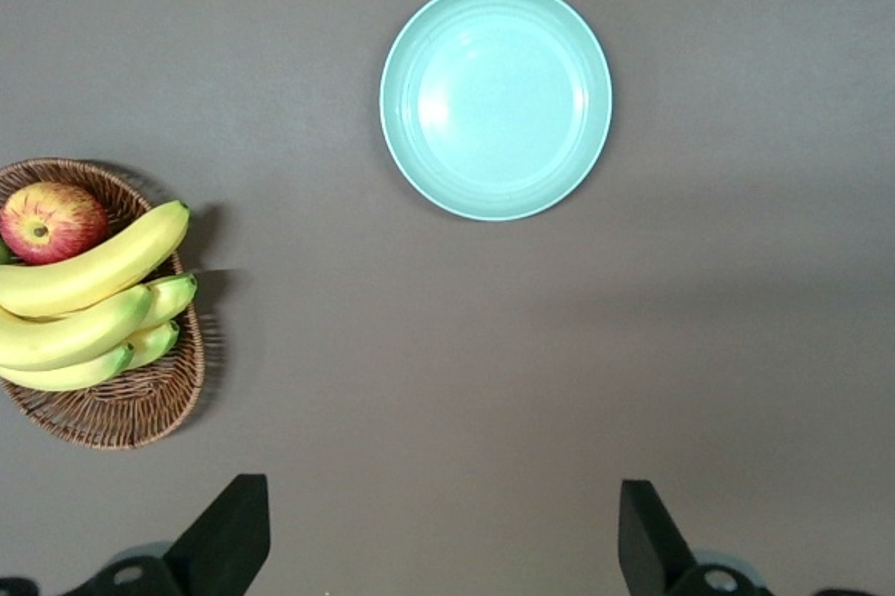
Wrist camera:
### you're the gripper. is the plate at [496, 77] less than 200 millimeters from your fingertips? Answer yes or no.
no

